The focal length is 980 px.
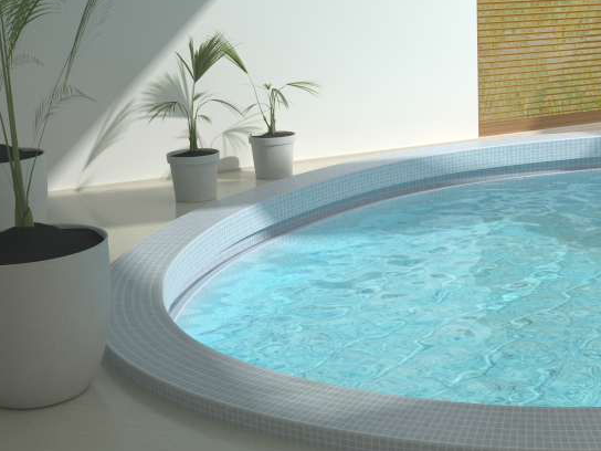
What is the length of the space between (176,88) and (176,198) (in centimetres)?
123

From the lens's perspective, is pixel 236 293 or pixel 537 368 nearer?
pixel 537 368

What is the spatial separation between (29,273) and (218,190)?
433 centimetres

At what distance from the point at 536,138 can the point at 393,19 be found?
1.82 m

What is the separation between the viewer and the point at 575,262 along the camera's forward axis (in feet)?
21.3

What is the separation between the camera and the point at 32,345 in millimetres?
3946

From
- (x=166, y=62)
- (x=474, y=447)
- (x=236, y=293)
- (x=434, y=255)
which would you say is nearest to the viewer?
(x=474, y=447)

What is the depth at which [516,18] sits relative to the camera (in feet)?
55.3

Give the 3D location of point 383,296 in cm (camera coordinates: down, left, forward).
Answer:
(44, -52, 605)

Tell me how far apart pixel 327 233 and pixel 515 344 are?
106 inches

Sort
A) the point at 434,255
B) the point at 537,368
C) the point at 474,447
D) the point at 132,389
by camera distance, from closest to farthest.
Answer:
the point at 474,447 → the point at 132,389 → the point at 537,368 → the point at 434,255

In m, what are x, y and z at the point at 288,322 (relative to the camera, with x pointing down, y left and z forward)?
(0.56, 0.06, 5.71)

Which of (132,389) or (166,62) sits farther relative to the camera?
(166,62)

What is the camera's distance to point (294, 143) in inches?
360

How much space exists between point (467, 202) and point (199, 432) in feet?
16.5

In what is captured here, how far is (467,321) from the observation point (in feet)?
18.2

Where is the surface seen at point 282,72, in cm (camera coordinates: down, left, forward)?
(-140, 16, 896)

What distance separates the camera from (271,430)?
3.73 m

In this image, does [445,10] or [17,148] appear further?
[445,10]

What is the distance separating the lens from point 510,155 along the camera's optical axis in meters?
9.20

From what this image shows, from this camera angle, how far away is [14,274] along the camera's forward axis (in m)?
3.86

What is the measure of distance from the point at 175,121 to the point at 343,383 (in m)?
4.40

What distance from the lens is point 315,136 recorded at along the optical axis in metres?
9.23
